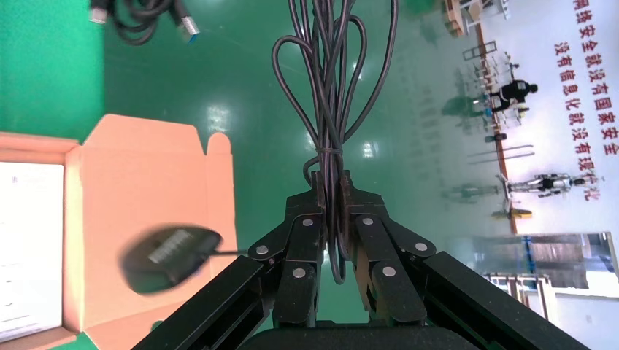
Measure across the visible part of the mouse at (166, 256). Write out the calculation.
Actual size ≈ 14.5 cm
Edges: (125, 276), (217, 233)
Apparent size = √((217 - 125)² + (276 - 233)²) = 102 px
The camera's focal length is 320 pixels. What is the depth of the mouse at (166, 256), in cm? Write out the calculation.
Distance = focal length × actual size / apparent size = 320 × 14.5 / 102 = 45.5 cm
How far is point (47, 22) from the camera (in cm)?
43.3
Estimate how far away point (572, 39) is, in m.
3.486
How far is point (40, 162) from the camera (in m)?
0.408
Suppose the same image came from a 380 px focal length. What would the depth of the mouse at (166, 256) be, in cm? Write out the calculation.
Distance = focal length × actual size / apparent size = 380 × 14.5 / 102 = 54.0 cm
